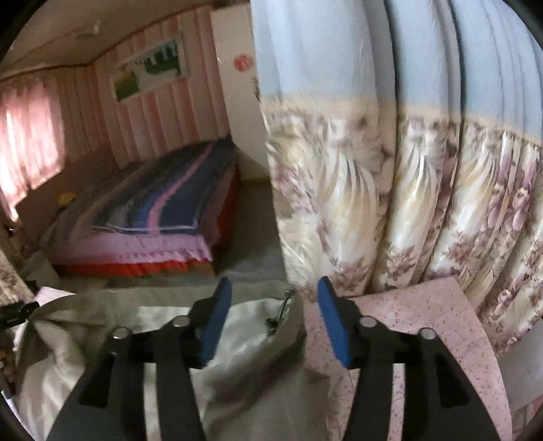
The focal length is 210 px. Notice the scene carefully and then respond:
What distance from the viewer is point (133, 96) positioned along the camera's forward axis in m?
2.283

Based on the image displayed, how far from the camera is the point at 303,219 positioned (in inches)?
11.69

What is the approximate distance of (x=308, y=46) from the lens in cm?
13.9

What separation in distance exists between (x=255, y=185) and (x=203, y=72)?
173.8cm

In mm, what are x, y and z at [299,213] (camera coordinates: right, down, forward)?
(39, -10, 298)

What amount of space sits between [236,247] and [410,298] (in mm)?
1407

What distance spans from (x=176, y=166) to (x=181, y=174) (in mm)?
359

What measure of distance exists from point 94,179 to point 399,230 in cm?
354.1

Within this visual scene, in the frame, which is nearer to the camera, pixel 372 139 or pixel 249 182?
pixel 372 139

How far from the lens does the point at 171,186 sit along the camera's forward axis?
1381mm

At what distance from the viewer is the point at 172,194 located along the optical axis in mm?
1262

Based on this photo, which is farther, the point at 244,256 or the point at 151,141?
the point at 151,141

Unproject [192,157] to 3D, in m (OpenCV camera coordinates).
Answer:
(-0.811, -0.656, 2.031)

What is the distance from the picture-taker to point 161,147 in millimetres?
2780

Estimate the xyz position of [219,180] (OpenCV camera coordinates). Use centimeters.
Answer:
(-36.8, -28.3, 146.8)

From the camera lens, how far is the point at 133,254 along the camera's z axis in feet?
3.897

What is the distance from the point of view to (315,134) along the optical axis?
0.199 m

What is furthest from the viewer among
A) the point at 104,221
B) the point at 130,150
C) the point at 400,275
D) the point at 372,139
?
the point at 130,150

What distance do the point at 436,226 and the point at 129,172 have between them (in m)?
2.918

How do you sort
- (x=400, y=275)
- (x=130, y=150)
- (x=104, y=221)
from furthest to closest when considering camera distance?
1. (x=130, y=150)
2. (x=104, y=221)
3. (x=400, y=275)

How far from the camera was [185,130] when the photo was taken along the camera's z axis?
2678 mm

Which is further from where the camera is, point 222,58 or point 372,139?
point 222,58

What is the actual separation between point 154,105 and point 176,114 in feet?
1.372
